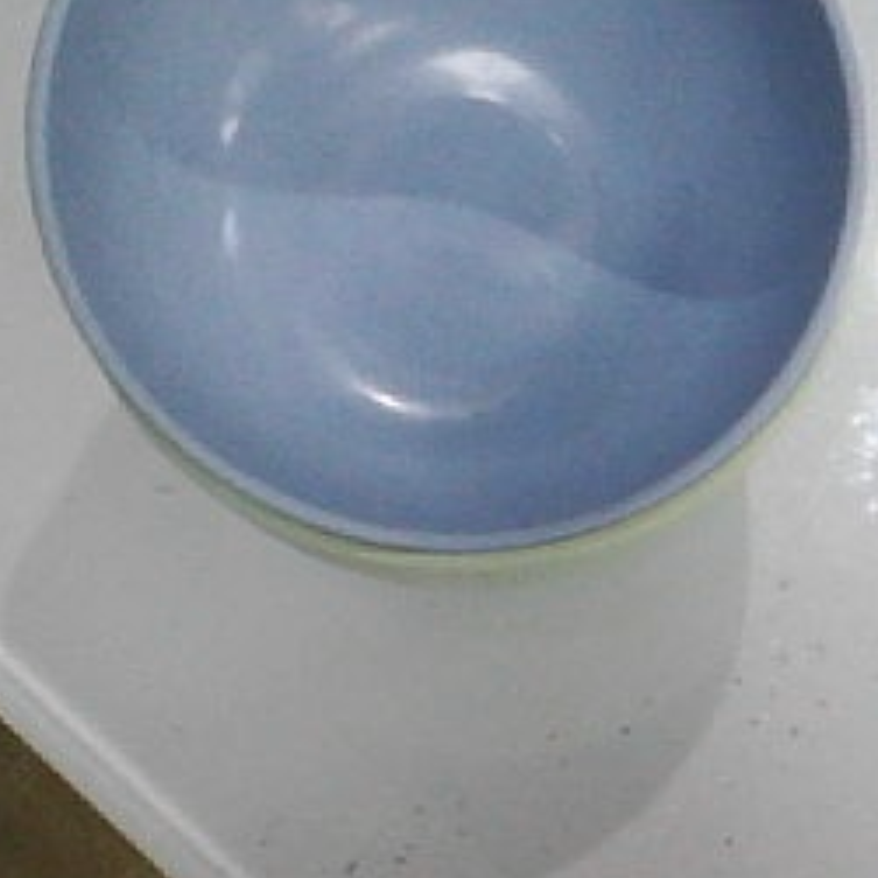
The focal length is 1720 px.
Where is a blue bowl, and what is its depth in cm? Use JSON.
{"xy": [442, 131], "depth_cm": 33.8}
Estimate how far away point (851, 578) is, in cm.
33.5
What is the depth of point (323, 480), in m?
0.299
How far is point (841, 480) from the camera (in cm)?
34.2
